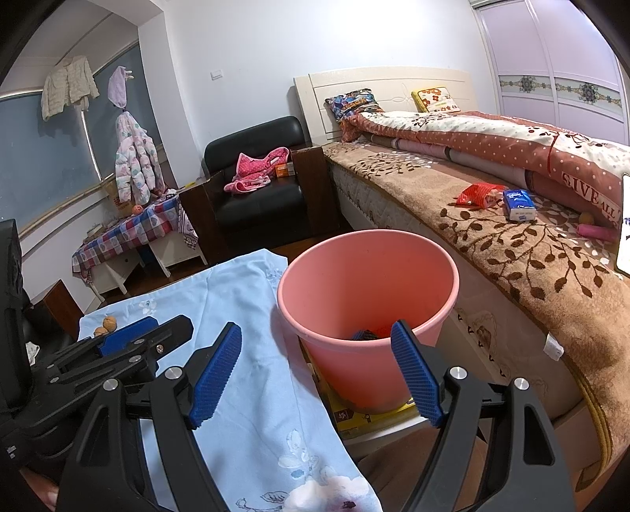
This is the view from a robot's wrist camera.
Operator: What's the camera's distance to the bucket at pixel (x=367, y=284)?
1. 399 mm 2. 864 mm 3. 1867 mm 4. 4038 mm
Robot: 1. 399 mm
Operator: What's the camera's distance to the point at (x=310, y=234)?
1. 796 mm 2. 1503 mm
Robot: 2. 1503 mm
Operator: What's the camera's distance to the yellow box at pixel (x=371, y=419)?
1. 647 mm 2. 333 mm 3. 171 mm
Robot: 2. 333 mm
